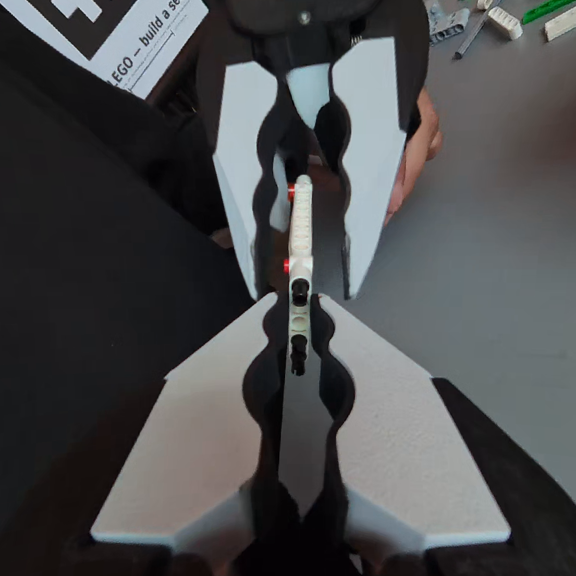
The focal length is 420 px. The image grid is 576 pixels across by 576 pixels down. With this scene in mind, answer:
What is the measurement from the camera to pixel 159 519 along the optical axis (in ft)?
0.205

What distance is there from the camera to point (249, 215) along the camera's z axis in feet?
0.572

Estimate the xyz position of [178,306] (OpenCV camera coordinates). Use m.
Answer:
(-0.070, 0.014, 0.272)

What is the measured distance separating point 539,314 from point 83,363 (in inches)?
8.23

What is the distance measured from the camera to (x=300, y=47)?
7.74 inches

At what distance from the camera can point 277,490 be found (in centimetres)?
22.5

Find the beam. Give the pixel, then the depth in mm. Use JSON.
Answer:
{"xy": [301, 220], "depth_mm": 159}

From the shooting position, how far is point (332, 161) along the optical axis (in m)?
0.226

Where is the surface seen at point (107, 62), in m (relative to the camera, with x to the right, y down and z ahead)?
(-0.212, -0.261, 0.548)

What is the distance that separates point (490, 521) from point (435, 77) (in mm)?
347

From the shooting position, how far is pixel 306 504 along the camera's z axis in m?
0.208

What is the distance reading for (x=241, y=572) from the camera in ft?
0.640

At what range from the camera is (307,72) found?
211 mm
